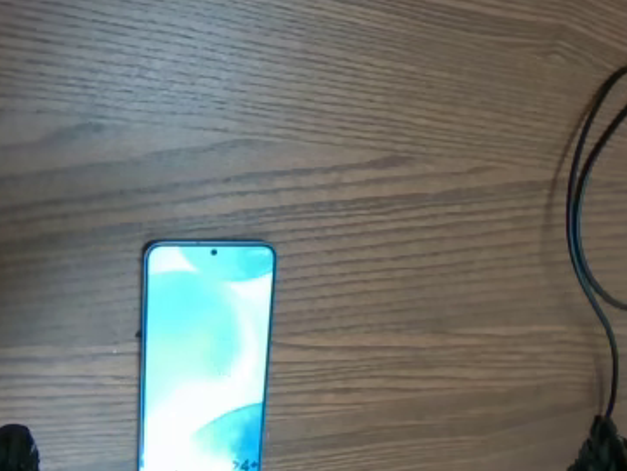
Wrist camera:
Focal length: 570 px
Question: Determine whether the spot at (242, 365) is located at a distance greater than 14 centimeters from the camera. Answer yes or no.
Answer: Yes

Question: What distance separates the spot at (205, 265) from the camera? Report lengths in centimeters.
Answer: 31.5 centimeters

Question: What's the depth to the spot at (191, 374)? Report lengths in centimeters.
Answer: 32.6 centimeters

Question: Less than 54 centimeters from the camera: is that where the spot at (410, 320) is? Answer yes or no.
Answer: Yes

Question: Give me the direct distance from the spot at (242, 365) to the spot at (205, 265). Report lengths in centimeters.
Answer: 6.8 centimeters

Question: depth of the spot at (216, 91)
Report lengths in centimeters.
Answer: 30.9 centimeters

